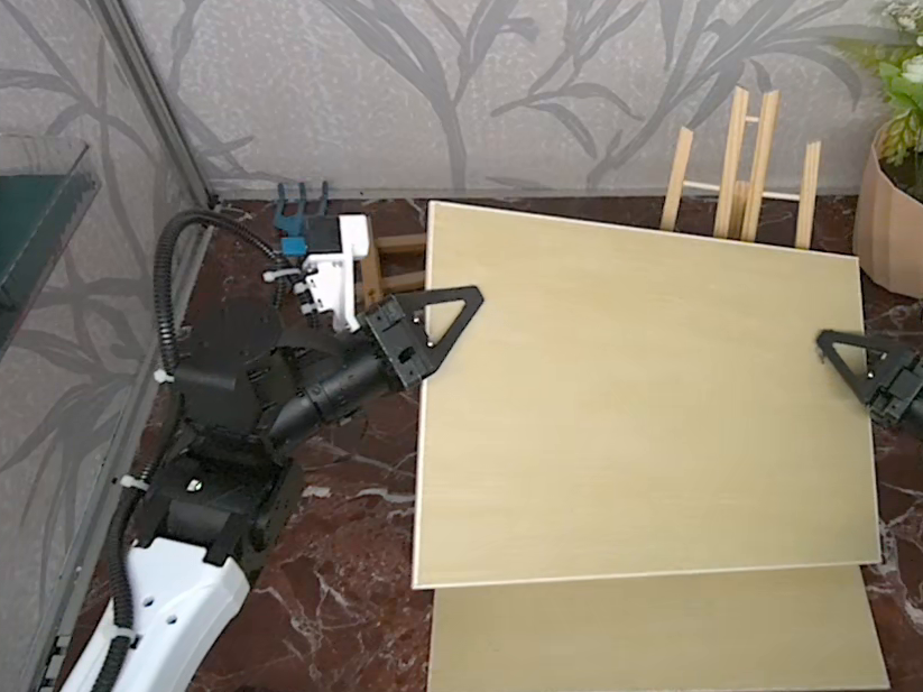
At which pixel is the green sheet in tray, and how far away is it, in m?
(12, 247), 0.685 m
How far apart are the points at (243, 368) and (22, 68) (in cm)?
60.3
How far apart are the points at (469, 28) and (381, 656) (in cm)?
73.6
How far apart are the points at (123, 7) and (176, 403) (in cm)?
69.1
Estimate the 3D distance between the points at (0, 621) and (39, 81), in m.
0.57
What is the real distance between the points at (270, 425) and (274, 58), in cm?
69.8
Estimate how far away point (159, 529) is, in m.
0.51
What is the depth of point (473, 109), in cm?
116.1
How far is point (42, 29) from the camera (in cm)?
90.2
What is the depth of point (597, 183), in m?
1.28
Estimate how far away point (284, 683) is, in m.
0.81
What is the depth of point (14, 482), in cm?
85.7
